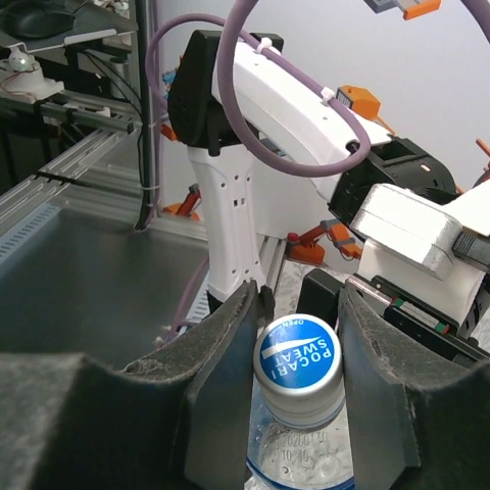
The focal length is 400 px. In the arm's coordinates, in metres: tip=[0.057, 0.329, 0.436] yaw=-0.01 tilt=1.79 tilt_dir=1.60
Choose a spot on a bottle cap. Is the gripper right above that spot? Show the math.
Bottle cap: pixel (297, 355)
Going straight down, the gripper lands: below the image
Error right in the image ≈ -0.001 m
Error up in the image ≈ -0.030 m (as if seen from straight overhead; perspective puts the point's pixel above the landing spot)
Image right, in the arm's axes = (cos(yaw), sin(yaw)) = (cos(-0.01), sin(-0.01)) = (1.000, -0.010)
Image up, in the arm's axes = (-sin(yaw), cos(yaw)) = (0.010, 1.000)
Move = error right × image right + error up × image up = -0.001 × (1.000, -0.010) + (-0.030) × (0.010, 1.000) = (-0.001, -0.030) m
Target = tip + move = (0.057, 0.329) + (-0.001, -0.030) = (0.056, 0.299) m
Length of the move = √((-0.001)² + (-0.030)²) = 0.030 m
Lined up (within 0.02 m)? 0.030 ≥ 0.02, so no
